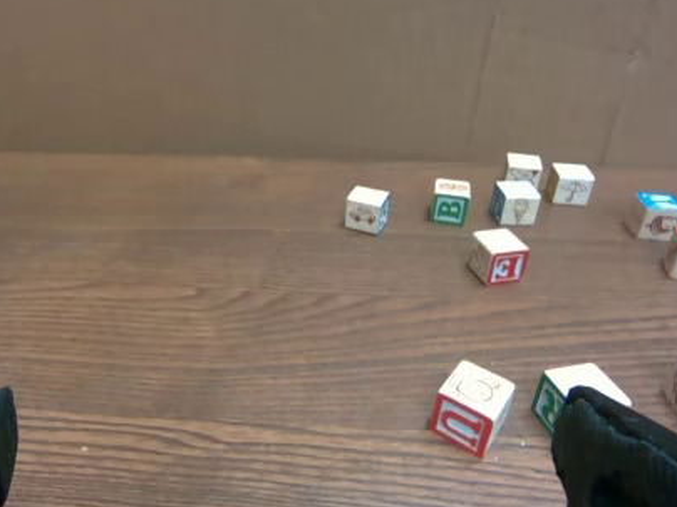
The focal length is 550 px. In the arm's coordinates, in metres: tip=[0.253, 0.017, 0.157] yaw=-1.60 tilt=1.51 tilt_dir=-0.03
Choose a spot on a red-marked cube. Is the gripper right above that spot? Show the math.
Red-marked cube: pixel (473, 409)
Going straight down, the gripper lands: below the image
Gap right in the image: about 0.105 m
Gap up in the image: about 0.124 m
Image right, in the arm's axes = (cos(yaw), sin(yaw)) = (cos(-1.60), sin(-1.60)) = (-0.029, -1.000)
Image up, in the arm's axes = (-sin(yaw), cos(yaw)) = (1.000, -0.029)
Move = gap right * image right + gap up * image up = 0.105 * (-0.029, -1.000) + 0.124 * (1.000, -0.029) = (0.121, -0.109) m
New position = tip + move = (0.253, 0.017) + (0.121, -0.109) = (0.374, -0.092) m
Distance to move = sqrt(0.121^2 + (-0.109)^2) = 0.163 m
Lined up (within 0.02 m)? 0.163 >= 0.02, so no
